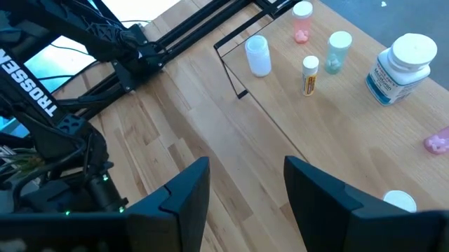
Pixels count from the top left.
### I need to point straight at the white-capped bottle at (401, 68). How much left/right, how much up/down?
17.5 cm right, 2.9 cm up.

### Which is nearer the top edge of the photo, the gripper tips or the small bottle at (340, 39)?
The small bottle at (340, 39).

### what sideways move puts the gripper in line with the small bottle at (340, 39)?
13.0 cm right.

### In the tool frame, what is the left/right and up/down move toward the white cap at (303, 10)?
9.2 cm right, 9.7 cm up.

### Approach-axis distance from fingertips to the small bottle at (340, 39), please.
Approximately 21.2 cm.

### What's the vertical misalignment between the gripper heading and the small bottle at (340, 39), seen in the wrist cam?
5.8 cm up.

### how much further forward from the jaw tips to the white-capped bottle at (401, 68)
Approximately 15.4 cm.

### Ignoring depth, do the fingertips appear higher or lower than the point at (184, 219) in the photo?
Higher.

